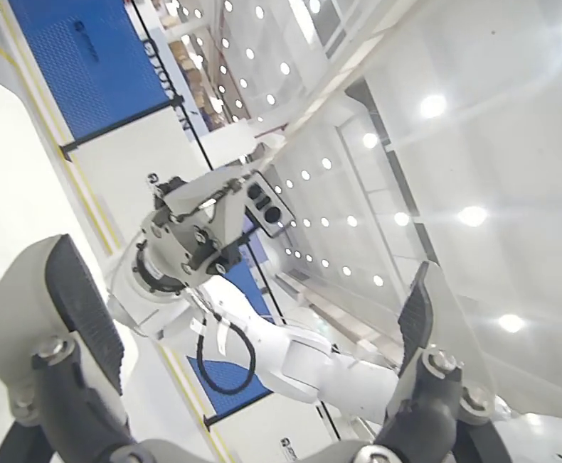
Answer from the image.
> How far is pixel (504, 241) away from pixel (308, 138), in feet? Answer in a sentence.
The straight-line distance between pixel (504, 241) and pixel (308, 138) is 17.6 feet.
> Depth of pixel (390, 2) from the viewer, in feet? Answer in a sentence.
From the viewpoint of this photo, pixel (390, 2) is 21.9 feet away.
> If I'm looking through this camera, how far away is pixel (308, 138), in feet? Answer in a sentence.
The depth at pixel (308, 138) is 30.7 feet.
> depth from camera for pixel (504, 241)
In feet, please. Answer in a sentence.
In camera coordinates, pixel (504, 241) has a depth of 25.9 feet.
